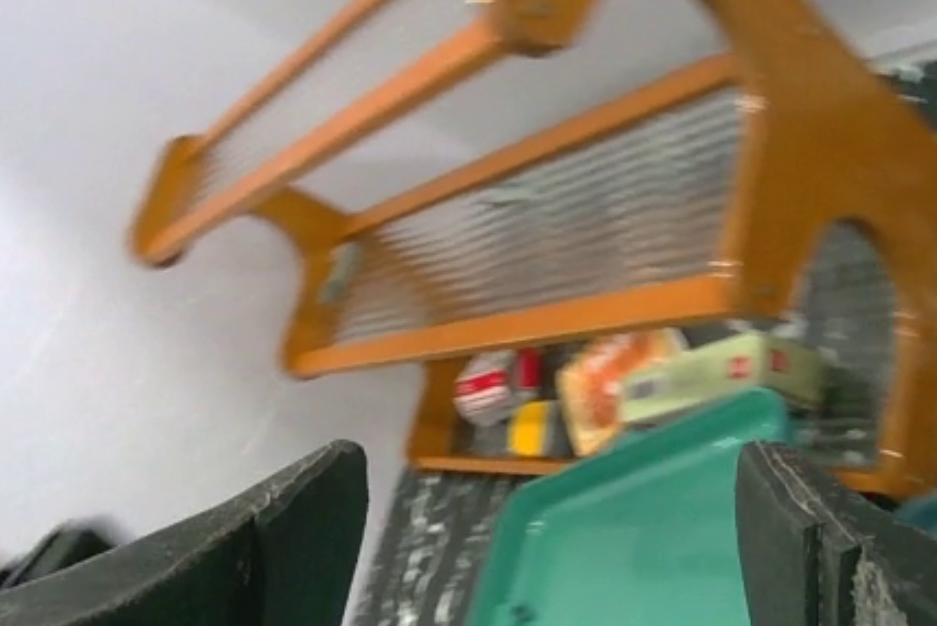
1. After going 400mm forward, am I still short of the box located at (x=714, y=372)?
no
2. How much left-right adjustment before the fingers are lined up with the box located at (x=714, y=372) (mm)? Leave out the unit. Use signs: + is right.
78
